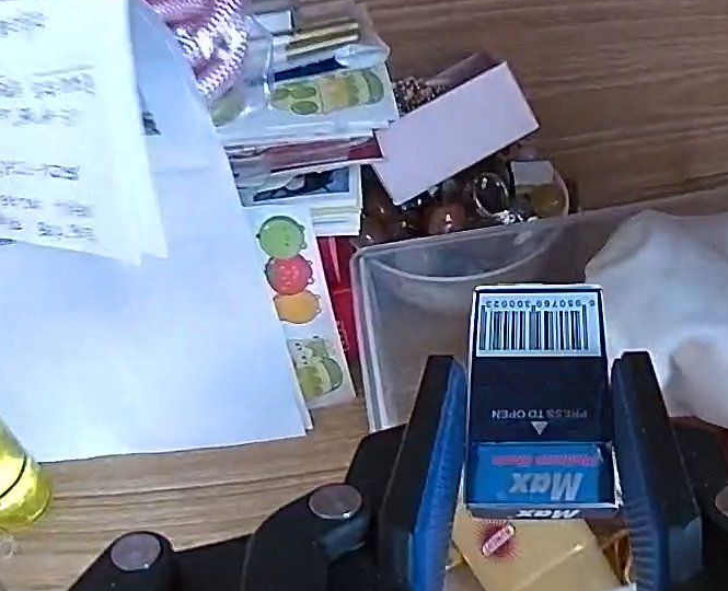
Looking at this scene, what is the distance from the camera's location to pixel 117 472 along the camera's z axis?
0.971 ft

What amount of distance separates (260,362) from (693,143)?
288 millimetres

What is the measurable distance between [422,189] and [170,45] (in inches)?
5.86

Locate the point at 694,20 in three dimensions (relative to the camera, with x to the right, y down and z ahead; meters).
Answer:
(0.178, -0.152, 0.316)

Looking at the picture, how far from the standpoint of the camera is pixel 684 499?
7.2cm

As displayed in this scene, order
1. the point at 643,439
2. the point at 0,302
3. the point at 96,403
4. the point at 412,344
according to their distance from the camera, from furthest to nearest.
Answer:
1. the point at 412,344
2. the point at 96,403
3. the point at 0,302
4. the point at 643,439

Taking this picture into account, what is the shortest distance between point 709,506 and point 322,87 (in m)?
0.207

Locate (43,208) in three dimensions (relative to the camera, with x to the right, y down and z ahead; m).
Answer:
(-0.088, -0.020, 0.167)

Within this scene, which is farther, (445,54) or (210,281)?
(445,54)

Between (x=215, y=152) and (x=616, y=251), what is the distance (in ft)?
0.439

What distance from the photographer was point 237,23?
0.739 ft

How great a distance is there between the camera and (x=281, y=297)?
26.2 cm

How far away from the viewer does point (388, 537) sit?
7.8 centimetres

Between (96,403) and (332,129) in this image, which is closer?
(332,129)

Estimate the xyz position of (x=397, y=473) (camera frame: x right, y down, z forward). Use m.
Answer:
(0.004, 0.024, 0.088)

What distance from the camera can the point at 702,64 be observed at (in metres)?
0.335

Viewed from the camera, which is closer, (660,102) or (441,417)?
(441,417)

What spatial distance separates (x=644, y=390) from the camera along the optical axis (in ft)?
0.323

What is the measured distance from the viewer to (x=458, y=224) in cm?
28.9

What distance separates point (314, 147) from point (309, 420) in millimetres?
126

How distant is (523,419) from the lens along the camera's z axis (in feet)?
0.378

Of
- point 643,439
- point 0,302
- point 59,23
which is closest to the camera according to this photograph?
point 643,439

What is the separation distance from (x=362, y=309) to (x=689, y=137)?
9.93 inches
